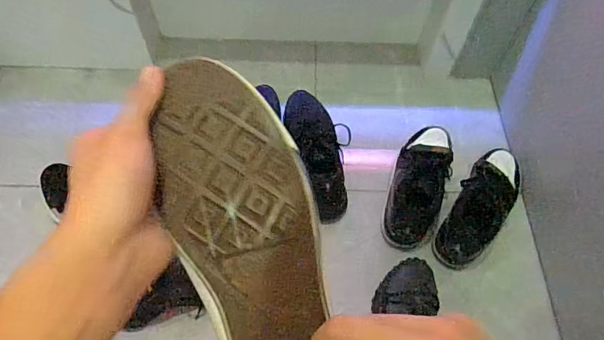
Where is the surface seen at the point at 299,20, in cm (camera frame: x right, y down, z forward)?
(-0.7, -38.5, 113.1)

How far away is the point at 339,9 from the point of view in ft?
3.574

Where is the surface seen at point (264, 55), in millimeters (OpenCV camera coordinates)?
(-94, -288, 1102)

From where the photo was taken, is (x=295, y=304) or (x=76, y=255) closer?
(x=76, y=255)

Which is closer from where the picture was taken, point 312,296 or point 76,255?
point 76,255

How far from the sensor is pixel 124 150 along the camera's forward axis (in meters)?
0.265

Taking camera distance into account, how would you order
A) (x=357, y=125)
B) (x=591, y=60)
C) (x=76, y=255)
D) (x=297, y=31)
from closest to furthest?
1. (x=76, y=255)
2. (x=591, y=60)
3. (x=357, y=125)
4. (x=297, y=31)

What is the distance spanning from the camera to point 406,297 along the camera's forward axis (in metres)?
0.757

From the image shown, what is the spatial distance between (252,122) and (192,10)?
2.941 ft

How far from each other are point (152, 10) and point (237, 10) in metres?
0.203

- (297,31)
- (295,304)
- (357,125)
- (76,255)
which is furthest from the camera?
(297,31)

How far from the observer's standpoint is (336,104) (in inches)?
42.33

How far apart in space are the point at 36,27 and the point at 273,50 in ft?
1.882

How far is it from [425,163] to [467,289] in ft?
0.836

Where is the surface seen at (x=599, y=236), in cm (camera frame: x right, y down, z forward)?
(47.1, 10.5, 69.3)

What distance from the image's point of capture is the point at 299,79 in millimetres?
1108

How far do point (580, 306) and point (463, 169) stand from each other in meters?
0.347

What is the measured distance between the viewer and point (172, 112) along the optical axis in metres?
0.300

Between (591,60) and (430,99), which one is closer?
(591,60)

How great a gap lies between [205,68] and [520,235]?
31.22 inches

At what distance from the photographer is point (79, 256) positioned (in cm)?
23.5

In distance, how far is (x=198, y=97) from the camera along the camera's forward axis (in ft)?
0.997

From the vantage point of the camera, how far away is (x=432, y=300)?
0.764m
